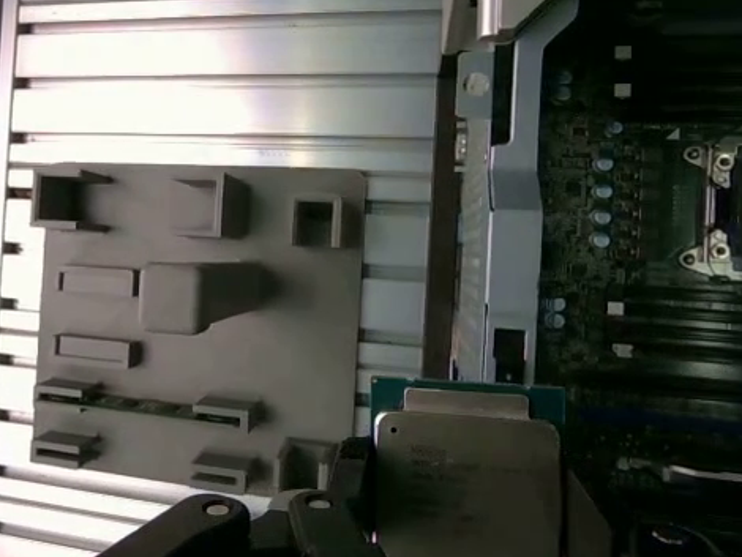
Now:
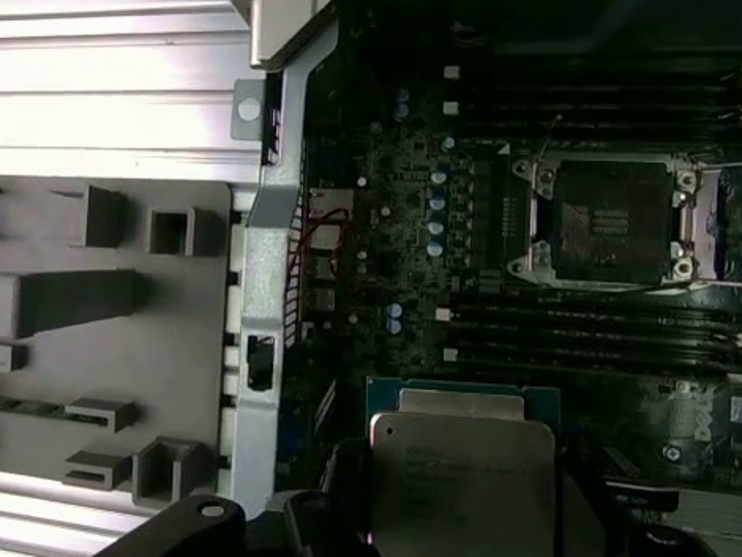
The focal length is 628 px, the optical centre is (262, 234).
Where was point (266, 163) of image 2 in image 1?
[496, 142]
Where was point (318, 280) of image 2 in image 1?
hidden
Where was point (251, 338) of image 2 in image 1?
[498, 331]
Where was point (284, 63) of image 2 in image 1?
[516, 35]
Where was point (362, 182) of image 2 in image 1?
hidden
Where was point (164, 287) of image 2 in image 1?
[293, 282]
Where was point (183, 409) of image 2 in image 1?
[315, 409]
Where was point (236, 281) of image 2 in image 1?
[369, 274]
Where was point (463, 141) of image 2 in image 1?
[629, 126]
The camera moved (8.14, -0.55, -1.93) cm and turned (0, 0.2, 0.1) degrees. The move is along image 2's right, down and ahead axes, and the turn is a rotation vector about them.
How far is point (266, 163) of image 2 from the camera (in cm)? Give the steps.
In image 1: (496, 142)
Lens distortion: small
Without the rotation = (496, 142) rotated by (0, -0.2, -0.1) degrees = (493, 142)
Parallax in x = 493 - 266 = 227 px
Pixels from centre = 493 - 262 = 231 px
Depth = (focal length · move right - pixels from centre · move ahead) / parallax = (628 · 8.14 - 231 · (-1.93)) / 227 = (5111.92 - (-445.83)) / 227 = 5557.75 / 227 = 24.5 cm
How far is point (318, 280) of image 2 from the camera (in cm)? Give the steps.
In image 1: hidden, so can't triangulate
Estimated depth ≈ 35.2 cm
